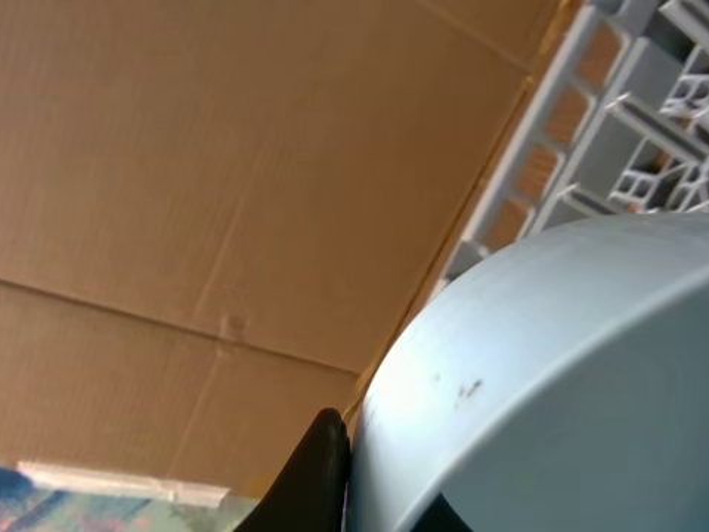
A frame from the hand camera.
The range from the camera to pixel (635, 62) is 0.303 metres.
Pixel (183, 432) lies at roughly 0.550 metres from the camera.
The camera is separated from pixel (101, 203) by 0.431 metres.
Of pixel (96, 228) and pixel (641, 82), the camera is farther from pixel (96, 228).
Judging by eye, pixel (325, 374) is 0.568 metres from the camera.
From the lens, pixel (302, 178) is about 0.469 metres away.
